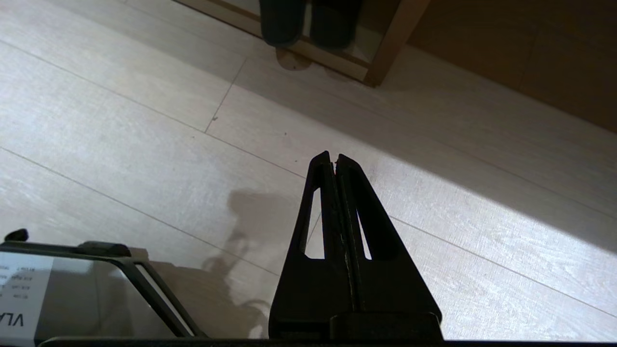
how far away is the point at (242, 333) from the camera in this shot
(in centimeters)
Estimated at 57.5 centimeters.

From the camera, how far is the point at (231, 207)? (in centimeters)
I'd estimate 62.4 centimeters.

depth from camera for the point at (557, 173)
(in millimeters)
Maybe 686 millimeters.

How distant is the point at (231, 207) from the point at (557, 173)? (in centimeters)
Looks like 71.5 centimeters.

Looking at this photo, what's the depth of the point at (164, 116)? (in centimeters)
That's 65.4 centimeters.

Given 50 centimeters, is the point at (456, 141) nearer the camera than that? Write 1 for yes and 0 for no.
0

